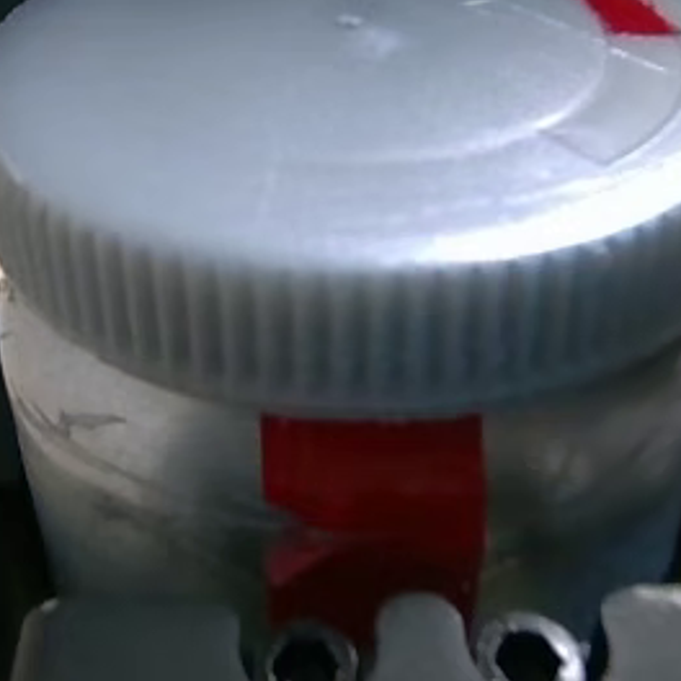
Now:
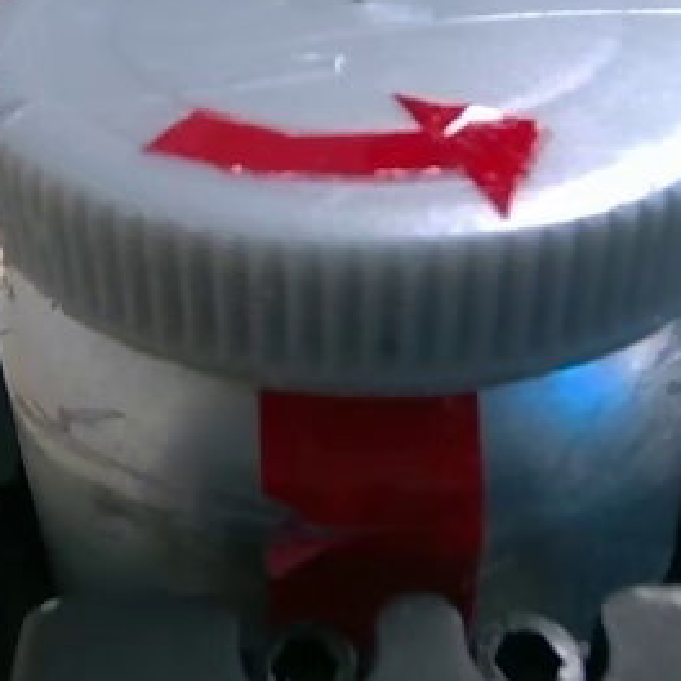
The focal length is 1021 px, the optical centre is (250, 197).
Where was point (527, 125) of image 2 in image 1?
moved
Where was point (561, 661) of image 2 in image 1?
on the gripper
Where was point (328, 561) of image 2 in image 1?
on the gripper
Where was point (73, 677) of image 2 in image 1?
on the gripper
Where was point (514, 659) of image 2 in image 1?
on the gripper
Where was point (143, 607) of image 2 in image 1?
on the gripper
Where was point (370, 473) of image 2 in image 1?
on the gripper
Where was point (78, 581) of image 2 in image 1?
on the gripper
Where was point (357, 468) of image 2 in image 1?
on the gripper
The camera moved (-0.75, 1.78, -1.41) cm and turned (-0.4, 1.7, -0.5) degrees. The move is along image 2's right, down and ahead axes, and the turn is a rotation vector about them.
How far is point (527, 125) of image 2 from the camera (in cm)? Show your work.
Match in image 1: it moved, so can't triangulate
Depth ≈ 6.7 cm
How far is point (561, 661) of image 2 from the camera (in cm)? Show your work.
Match in image 1: it moves with the camera, so can't triangulate
Depth ≈ 6.1 cm
